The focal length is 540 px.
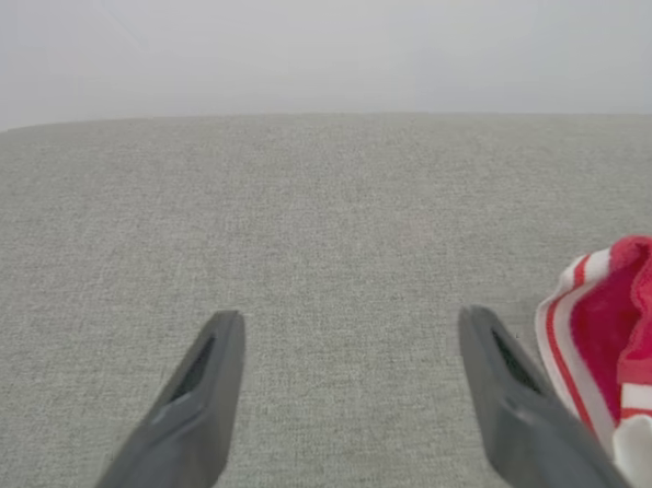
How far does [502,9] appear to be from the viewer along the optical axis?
0.515m

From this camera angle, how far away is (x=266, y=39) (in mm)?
527

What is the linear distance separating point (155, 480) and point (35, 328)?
0.202m

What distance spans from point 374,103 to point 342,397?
423 mm

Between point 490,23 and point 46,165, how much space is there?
41.4cm

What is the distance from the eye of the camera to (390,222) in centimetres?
28.4

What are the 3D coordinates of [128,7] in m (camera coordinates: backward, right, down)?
(-0.504, -0.182, -0.219)

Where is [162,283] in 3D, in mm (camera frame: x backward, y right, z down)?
(-257, -77, 18)

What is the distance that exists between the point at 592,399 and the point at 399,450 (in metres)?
0.073

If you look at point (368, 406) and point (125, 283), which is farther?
point (125, 283)

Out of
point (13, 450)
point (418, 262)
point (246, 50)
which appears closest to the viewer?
point (13, 450)

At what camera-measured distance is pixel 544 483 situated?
0.068m

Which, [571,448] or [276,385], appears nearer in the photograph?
[571,448]

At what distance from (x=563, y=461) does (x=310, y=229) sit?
222 millimetres

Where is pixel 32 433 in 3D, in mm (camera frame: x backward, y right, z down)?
(-201, -107, 69)

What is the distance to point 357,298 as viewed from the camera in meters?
0.241

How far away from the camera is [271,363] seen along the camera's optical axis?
21.7 centimetres

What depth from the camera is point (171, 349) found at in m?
0.226

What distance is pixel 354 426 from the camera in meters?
0.195

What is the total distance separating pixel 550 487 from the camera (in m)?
0.067

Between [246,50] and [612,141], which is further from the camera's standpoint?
[246,50]

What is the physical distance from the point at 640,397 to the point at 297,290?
142 mm

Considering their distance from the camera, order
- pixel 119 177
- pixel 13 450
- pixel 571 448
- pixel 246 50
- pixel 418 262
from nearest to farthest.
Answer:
pixel 571 448
pixel 13 450
pixel 418 262
pixel 119 177
pixel 246 50
